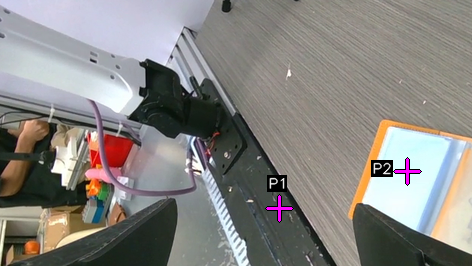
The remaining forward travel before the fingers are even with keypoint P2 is 10.1 centimetres.
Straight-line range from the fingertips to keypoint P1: 26.7 centimetres.
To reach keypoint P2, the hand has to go right.
